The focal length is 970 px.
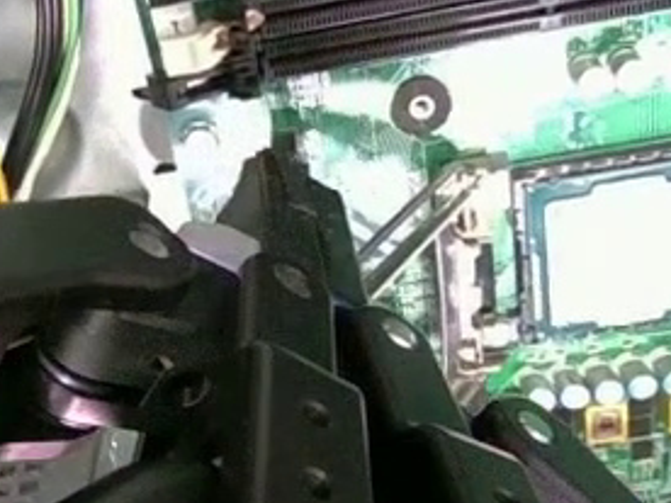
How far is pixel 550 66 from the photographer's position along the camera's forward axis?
0.623 feet

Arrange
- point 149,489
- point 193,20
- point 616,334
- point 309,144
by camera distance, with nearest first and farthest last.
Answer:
point 149,489, point 193,20, point 309,144, point 616,334

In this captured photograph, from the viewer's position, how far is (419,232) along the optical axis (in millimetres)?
200

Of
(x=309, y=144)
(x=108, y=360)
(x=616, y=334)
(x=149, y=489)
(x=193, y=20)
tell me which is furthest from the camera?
(x=616, y=334)

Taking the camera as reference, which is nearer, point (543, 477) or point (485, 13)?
point (543, 477)

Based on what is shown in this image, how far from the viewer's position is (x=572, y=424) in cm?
22.7

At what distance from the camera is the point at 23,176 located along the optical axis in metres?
0.179

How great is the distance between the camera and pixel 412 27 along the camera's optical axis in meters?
0.179

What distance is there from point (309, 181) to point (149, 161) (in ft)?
0.172

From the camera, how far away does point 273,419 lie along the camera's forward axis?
0.295 ft

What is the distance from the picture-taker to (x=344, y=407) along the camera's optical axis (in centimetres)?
10.0

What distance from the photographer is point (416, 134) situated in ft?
0.638

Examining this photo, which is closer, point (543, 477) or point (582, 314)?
point (543, 477)

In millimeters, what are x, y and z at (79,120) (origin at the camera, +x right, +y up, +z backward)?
(-53, 27, -197)

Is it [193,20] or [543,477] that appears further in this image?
[193,20]

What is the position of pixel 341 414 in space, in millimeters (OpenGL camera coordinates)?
(0, -17, -98)

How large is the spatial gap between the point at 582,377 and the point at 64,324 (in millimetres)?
146

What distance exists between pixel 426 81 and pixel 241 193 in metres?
0.050

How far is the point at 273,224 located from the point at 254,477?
2.62 inches

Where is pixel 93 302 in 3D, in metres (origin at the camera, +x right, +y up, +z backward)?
(-0.027, -0.006, -0.104)

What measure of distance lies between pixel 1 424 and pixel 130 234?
0.027 meters

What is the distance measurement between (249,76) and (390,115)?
0.108 ft

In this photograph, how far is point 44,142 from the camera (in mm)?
178
